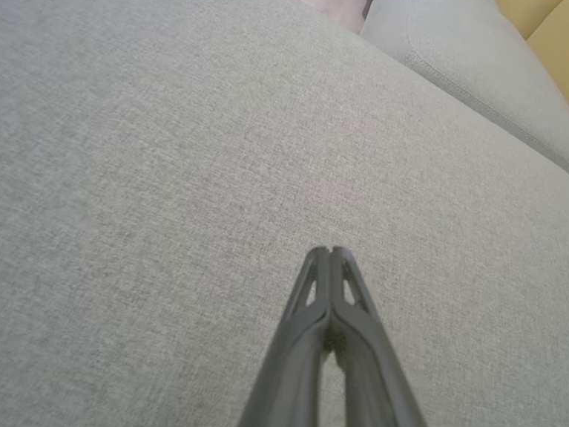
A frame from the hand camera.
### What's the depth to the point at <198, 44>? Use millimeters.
Looks like 250 mm.

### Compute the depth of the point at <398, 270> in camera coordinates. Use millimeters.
The point at <398, 270> sits about 197 mm away.

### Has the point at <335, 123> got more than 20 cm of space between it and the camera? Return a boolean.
true

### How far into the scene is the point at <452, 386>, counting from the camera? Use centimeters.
Around 17.1 cm.

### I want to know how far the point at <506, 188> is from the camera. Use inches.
Around 11.9 in.

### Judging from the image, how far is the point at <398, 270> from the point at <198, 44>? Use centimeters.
I'd say 19.4 cm.

